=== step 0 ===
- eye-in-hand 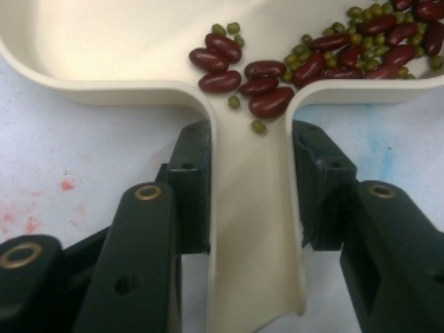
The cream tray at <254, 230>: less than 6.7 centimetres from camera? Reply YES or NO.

NO.

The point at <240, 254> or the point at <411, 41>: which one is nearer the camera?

point at <240, 254>

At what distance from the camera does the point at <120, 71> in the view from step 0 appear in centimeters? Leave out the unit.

12.0

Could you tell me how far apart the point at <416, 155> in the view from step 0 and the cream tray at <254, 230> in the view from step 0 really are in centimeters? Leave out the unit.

6.9

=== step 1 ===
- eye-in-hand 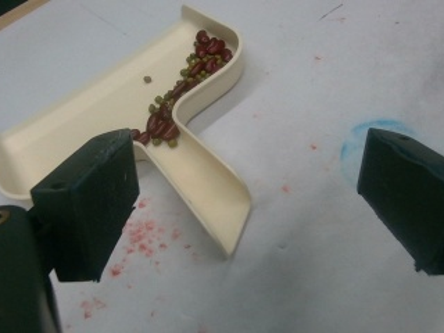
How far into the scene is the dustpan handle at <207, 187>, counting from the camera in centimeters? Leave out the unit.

16.3

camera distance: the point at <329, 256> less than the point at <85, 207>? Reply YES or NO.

NO.

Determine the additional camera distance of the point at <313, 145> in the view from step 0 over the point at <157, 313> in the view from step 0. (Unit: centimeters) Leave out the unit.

3.9

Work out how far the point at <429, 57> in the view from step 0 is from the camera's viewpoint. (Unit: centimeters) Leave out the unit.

11.8

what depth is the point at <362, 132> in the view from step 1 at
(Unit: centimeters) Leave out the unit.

15.8

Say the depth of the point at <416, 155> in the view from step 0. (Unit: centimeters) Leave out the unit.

11.0

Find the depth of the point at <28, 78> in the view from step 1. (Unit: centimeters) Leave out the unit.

26.9

